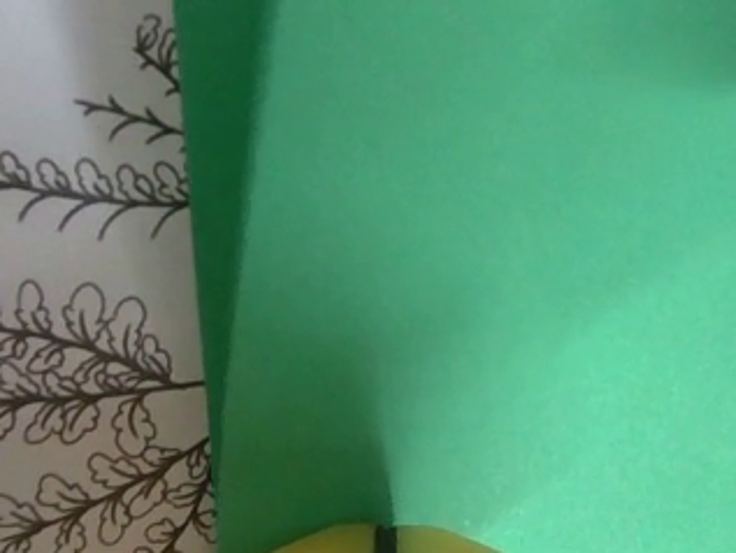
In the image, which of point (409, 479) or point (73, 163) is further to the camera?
point (409, 479)

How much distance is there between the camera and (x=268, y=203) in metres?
0.08

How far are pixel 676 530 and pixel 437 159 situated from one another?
61mm

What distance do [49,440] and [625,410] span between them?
0.06m

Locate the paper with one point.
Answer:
(546, 145)

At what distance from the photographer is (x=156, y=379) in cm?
8.0

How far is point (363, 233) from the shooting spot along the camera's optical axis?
8.2cm

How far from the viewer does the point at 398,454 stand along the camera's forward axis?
0.299ft

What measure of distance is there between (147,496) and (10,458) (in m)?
0.01

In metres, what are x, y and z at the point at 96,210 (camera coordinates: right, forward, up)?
(-0.022, 0.073, 0.005)

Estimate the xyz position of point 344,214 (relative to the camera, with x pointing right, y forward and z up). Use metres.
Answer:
(-0.002, 0.081, 0.006)

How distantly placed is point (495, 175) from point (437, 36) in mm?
15

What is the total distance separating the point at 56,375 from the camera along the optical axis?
0.248 ft

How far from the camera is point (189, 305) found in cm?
7.9

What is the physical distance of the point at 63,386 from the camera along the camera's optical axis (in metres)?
0.08

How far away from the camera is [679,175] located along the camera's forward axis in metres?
0.10
